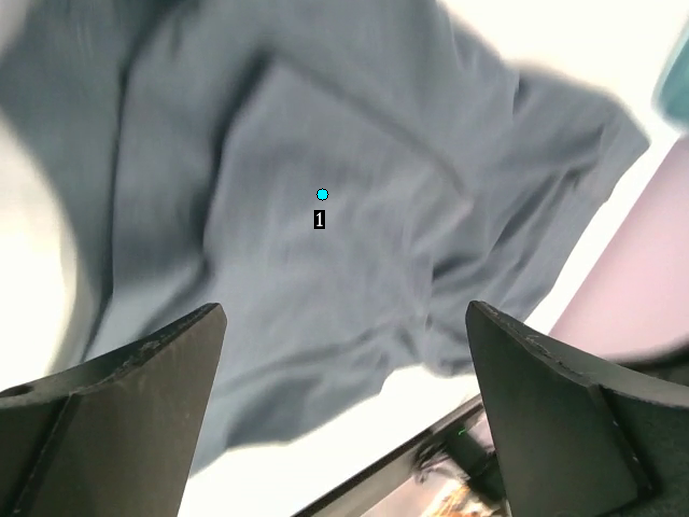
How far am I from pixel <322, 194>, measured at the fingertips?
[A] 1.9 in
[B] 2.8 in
[B]
